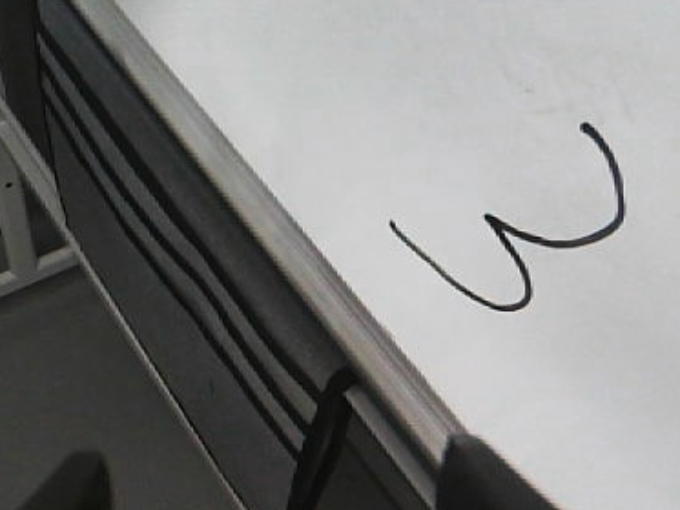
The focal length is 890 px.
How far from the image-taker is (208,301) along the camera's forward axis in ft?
1.964

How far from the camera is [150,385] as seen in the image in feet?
4.149

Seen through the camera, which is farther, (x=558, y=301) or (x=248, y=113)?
(x=248, y=113)

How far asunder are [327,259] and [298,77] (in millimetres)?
84

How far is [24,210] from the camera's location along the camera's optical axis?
1.139 meters

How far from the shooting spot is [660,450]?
1.031 feet

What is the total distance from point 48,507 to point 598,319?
10.42 inches

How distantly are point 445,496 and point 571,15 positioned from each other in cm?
26.0

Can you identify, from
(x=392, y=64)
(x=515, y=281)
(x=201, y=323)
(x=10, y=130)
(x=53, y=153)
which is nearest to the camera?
(x=515, y=281)

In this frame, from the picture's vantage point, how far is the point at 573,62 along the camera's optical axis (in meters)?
0.331

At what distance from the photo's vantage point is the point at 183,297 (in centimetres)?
63.8

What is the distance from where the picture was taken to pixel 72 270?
1.339 metres

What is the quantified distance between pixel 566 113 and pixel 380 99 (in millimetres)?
83

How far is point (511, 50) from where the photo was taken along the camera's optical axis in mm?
346

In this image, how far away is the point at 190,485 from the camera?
3.895 feet

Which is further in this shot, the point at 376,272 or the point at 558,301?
the point at 376,272

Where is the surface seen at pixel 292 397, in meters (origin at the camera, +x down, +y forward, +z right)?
(0.088, 0.546, -0.029)

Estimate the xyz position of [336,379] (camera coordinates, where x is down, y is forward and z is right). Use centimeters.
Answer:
(7.0, 50.0, -0.2)

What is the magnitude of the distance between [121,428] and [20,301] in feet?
0.874

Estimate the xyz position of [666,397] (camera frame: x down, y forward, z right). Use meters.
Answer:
(0.049, 0.313, 0.110)

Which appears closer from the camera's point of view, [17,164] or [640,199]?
[640,199]

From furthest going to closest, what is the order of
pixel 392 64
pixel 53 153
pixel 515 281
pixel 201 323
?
pixel 53 153
pixel 201 323
pixel 392 64
pixel 515 281

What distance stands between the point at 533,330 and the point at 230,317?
27.9 cm
